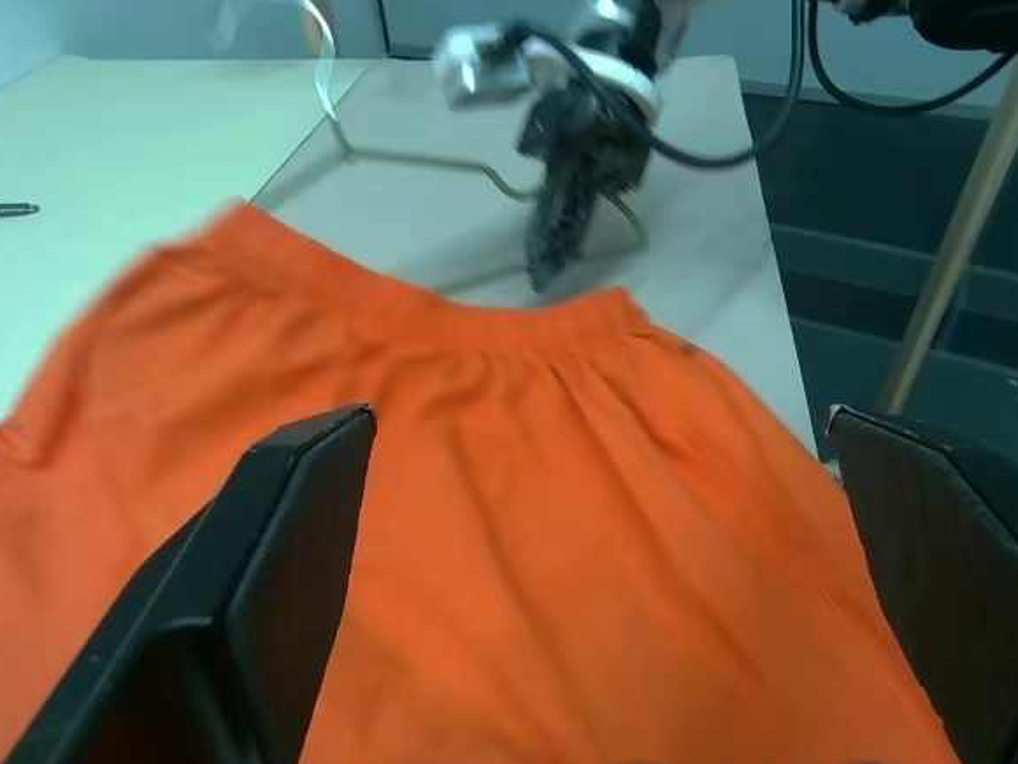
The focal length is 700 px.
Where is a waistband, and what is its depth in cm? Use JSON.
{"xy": [246, 243], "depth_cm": 37.0}
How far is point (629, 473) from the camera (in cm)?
29.4
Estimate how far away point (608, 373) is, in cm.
33.8
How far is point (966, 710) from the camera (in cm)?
7.3
